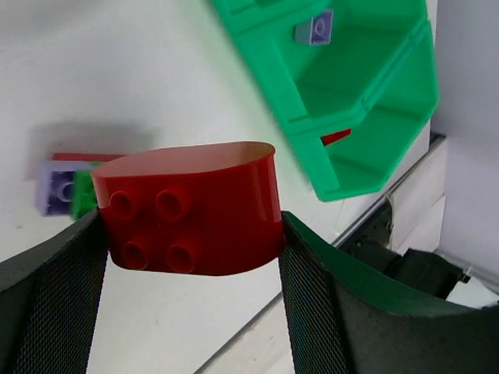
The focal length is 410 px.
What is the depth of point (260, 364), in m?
0.541
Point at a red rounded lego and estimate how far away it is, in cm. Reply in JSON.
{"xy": [194, 210], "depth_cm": 11.5}
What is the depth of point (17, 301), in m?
0.077
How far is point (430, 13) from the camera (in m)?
0.557
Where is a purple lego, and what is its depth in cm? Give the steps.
Location: (57, 174)
Edge pixels: (63, 214), (66, 161)
Apparent size = √((66 − 63)² + (214 − 161)²) = 53 px
Real size ≈ 3.4 cm
Depth = focal length × real size / apparent size = 410 × 3.4 / 53 = 26.3 cm
